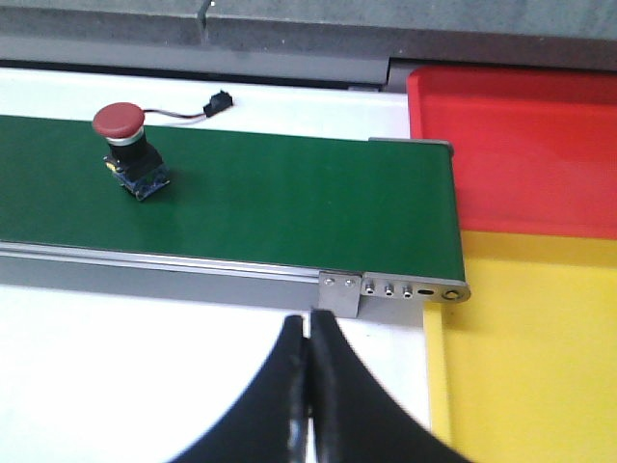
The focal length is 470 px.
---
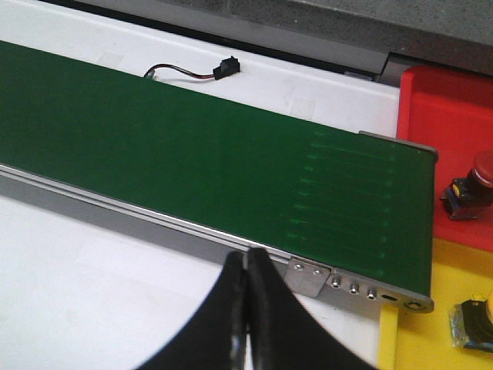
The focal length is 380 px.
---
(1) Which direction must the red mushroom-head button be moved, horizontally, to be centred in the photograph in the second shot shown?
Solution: left
